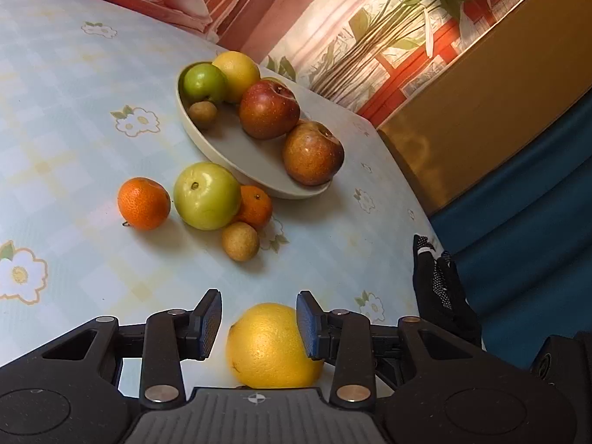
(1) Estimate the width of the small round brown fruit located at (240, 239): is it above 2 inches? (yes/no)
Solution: No.
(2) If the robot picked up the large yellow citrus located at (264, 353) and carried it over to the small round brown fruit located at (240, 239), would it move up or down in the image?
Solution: up
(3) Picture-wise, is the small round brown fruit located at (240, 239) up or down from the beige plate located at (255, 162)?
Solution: down
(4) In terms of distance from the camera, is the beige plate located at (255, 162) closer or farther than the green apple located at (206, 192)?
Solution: farther
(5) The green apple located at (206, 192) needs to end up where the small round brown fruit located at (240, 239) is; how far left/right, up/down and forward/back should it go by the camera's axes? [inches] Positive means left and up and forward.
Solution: (-0.8, -1.2, 0.7)
